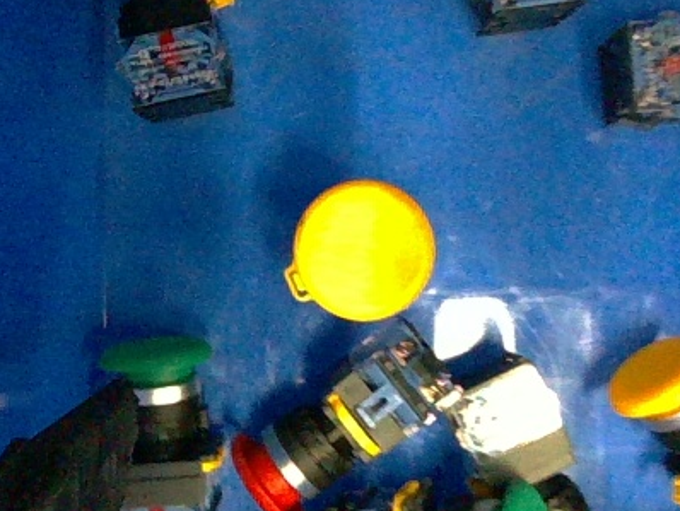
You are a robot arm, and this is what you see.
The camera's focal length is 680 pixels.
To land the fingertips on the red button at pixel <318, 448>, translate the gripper 19 mm to the left, 95 mm down and 84 mm forward.
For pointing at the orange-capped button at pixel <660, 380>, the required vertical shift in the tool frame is down.
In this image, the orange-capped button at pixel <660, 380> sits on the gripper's right.
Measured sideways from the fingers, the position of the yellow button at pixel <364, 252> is 5 mm to the left.
